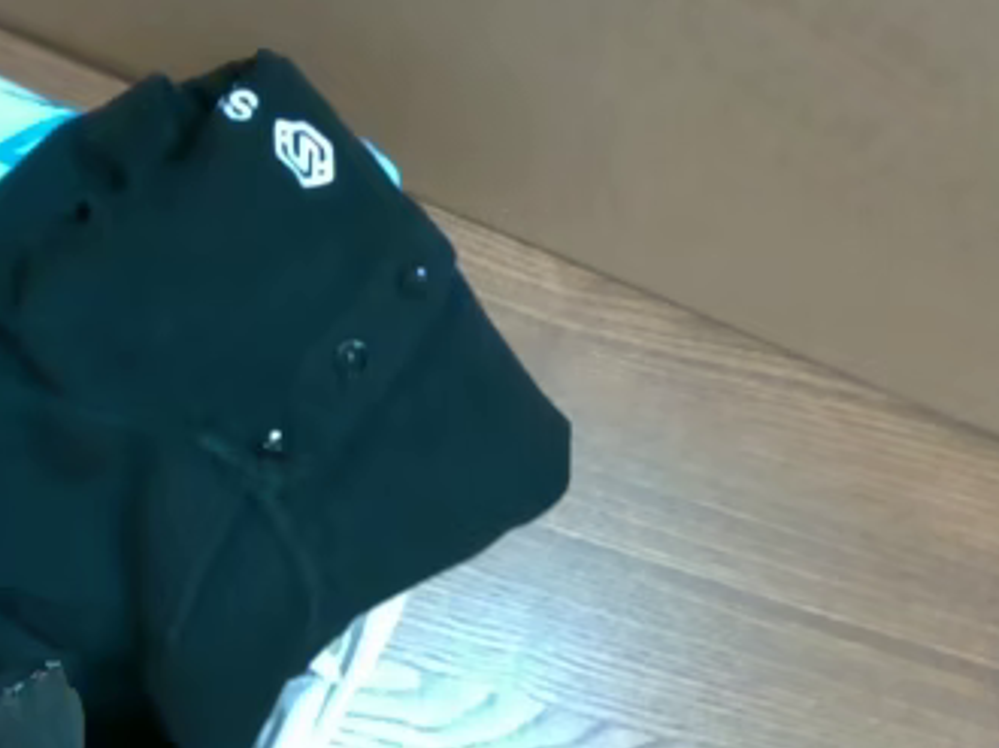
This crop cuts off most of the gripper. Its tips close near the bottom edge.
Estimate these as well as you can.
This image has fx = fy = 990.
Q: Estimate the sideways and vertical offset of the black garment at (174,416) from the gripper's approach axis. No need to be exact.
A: Left by 11 centimeters and down by 7 centimeters
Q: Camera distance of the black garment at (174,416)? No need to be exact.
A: 29 centimeters
